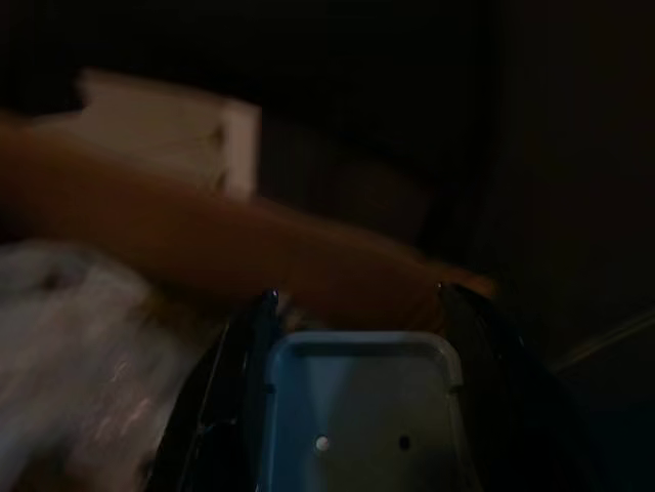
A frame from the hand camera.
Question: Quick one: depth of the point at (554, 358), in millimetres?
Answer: Depth: 398 millimetres.

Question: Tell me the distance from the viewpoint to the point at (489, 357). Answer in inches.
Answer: I'd say 3 inches.

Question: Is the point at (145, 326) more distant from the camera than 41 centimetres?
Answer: no

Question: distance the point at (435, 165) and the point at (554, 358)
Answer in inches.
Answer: Looks like 9 inches.

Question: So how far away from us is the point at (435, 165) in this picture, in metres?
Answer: Approximately 0.35 metres.

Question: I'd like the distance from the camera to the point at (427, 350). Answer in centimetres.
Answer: The point at (427, 350) sits about 10 centimetres away.

